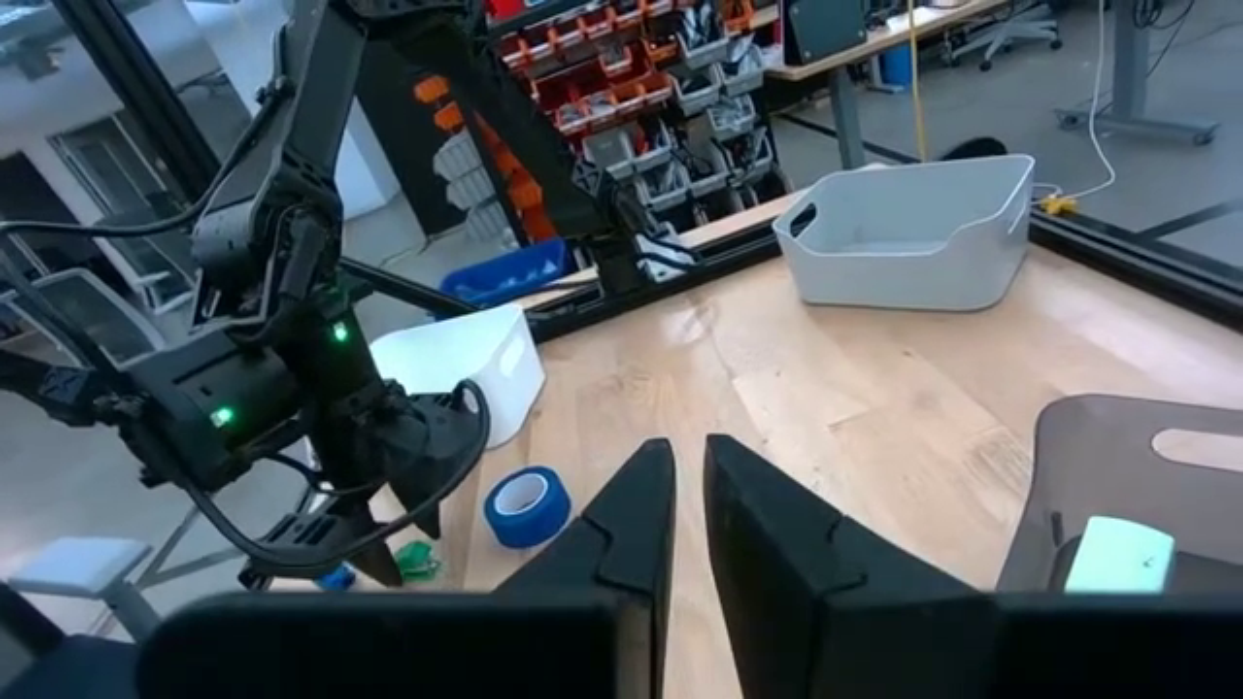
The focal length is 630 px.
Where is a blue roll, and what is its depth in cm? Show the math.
Location: (529, 498)
Edge pixels: (492, 526), (565, 489)
Size in pixels = √((565 − 492)² + (526 − 489)²) = 82 px
Physical size ≈ 5.7 cm
Depth = focal length × physical size / size in pixels = 630 × 5.7 / 82 = 43.8 cm
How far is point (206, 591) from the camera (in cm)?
201.7
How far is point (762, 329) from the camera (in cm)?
59.9
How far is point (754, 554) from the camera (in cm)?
7.6
